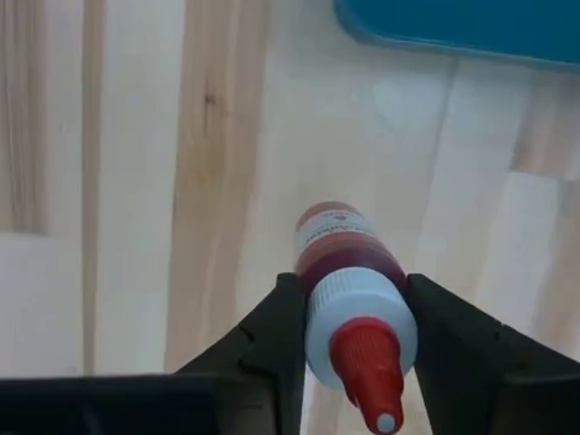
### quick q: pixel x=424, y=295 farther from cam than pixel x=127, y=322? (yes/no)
no

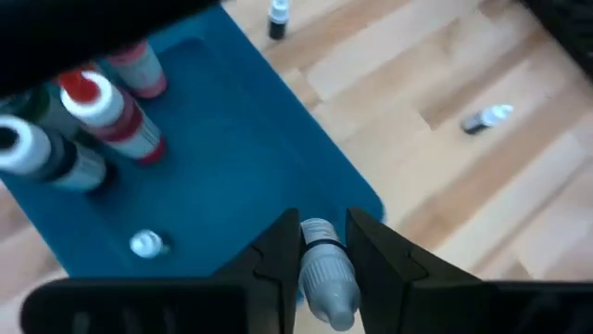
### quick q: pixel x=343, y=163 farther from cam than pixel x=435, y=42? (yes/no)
no

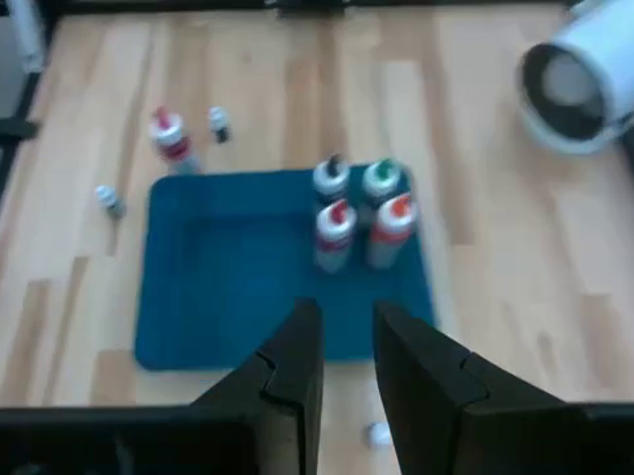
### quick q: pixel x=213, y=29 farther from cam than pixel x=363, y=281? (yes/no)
yes

